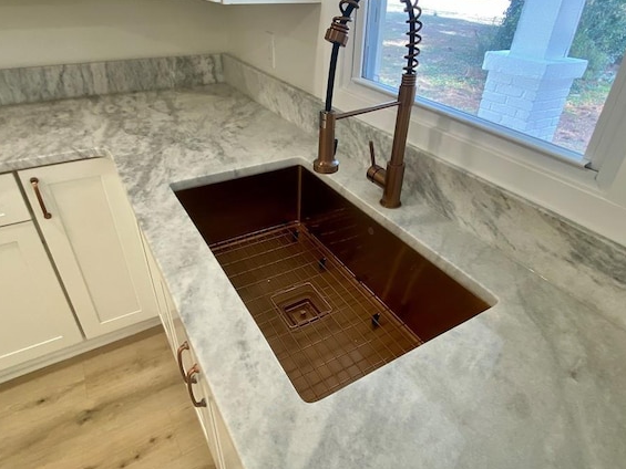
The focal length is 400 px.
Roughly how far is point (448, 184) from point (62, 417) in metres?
1.57

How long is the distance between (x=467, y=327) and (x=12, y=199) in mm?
1348

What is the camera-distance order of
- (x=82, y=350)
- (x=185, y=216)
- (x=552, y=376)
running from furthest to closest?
(x=82, y=350) > (x=185, y=216) > (x=552, y=376)

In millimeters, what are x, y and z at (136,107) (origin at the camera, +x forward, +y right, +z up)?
(1671, -742, 535)

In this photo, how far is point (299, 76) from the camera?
145 centimetres

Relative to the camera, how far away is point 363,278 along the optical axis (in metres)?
1.09

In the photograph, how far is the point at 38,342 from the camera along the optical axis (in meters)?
1.54

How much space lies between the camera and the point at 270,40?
1.57 meters

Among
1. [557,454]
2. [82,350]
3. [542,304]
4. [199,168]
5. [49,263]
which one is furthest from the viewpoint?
[82,350]

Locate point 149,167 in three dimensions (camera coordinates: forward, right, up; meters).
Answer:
(1.19, -0.49, 0.20)

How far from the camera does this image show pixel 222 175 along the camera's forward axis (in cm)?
117

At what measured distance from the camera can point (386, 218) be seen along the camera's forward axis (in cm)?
98

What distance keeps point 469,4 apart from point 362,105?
38 cm

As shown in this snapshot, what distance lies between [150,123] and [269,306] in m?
0.95

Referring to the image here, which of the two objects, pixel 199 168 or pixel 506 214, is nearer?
pixel 506 214

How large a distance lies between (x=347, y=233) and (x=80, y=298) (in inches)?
42.8

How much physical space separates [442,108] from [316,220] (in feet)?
1.63

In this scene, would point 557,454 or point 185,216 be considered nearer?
point 557,454

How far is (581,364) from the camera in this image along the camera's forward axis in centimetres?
63

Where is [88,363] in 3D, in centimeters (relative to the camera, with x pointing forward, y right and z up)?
(169, -94, -54)

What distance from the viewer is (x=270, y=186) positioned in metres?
1.26

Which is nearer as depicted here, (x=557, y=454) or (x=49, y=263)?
(x=557, y=454)

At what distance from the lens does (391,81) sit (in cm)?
115
